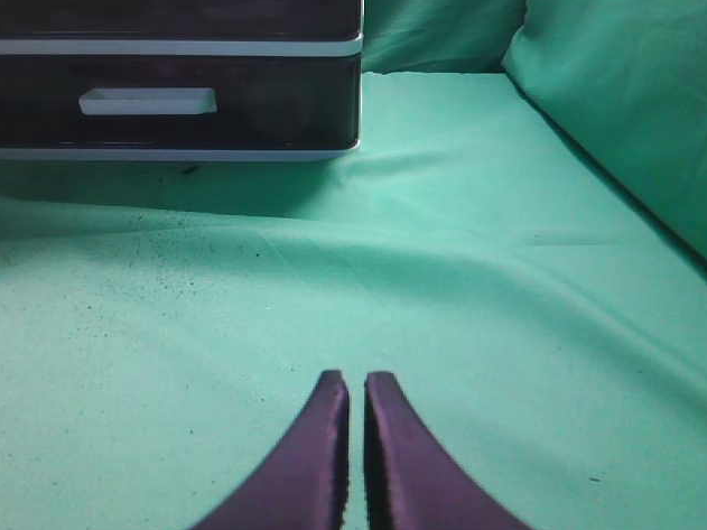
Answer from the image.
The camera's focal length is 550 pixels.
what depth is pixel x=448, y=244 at 15.3 inches
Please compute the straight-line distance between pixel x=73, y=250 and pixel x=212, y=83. 6.7 inches
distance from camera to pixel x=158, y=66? 17.0 inches
